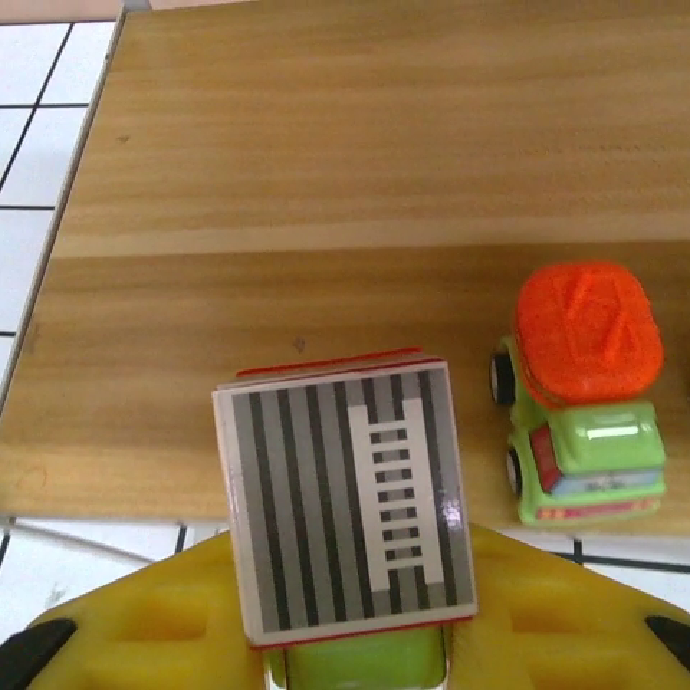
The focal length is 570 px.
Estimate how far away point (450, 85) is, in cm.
19.0
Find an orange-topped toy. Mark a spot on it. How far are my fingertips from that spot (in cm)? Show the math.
Where the fingertips would meet: pixel (354, 560), depth ≈ 9.3 cm
Orange-topped toy: pixel (582, 351), depth ≈ 10.8 cm
Forward = object depth − fingertip depth = 10.8 − 9.3 = 1.5 cm
Right of the fingertips ≈ 4.4 cm
Down from the fingertips ≈ -3.4 cm
Total distance = √(forward² + right² + down²) = √(1.5² + 4.4² + (-3.4)²) = 5.8 cm
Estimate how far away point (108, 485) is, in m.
0.145
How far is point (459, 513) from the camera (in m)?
0.068
